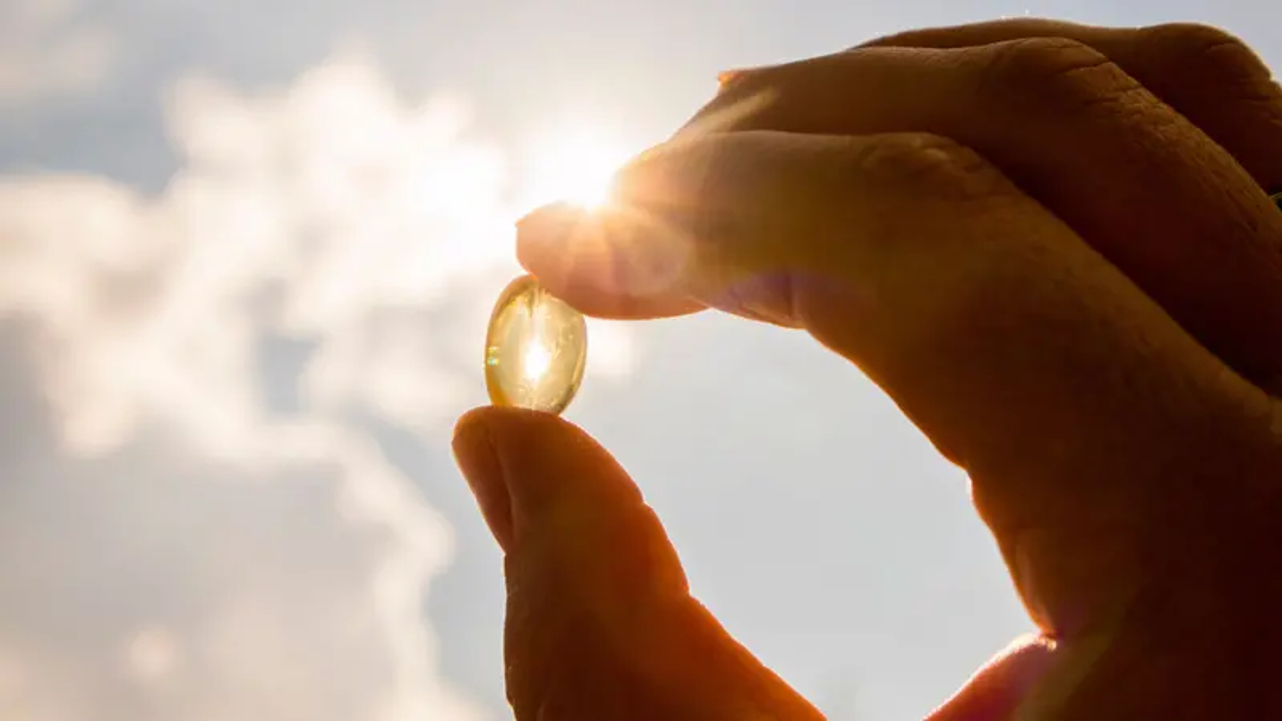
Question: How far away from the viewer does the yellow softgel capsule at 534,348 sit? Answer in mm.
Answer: The camera is separated from the yellow softgel capsule at 534,348 by 161 mm.

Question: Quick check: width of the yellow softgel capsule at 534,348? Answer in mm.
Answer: The yellow softgel capsule at 534,348 measures 11 mm across.

